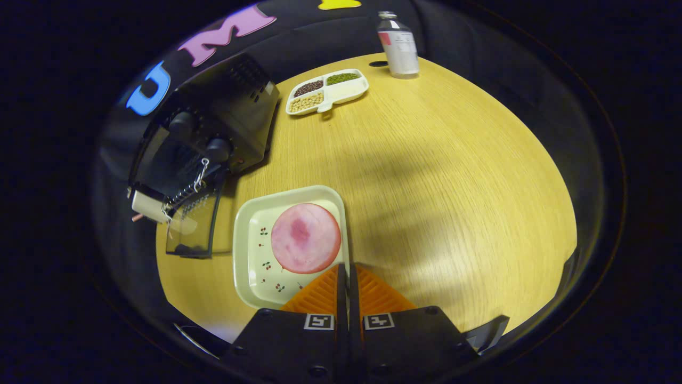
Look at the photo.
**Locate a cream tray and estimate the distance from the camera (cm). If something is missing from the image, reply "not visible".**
<250, 267>, 18.4 centimetres

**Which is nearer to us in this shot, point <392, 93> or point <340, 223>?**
Point <340, 223>

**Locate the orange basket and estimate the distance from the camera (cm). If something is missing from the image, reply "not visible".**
not visible

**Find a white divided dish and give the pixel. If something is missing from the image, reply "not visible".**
<348, 91>

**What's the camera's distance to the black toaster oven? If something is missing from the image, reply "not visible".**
14.6 centimetres

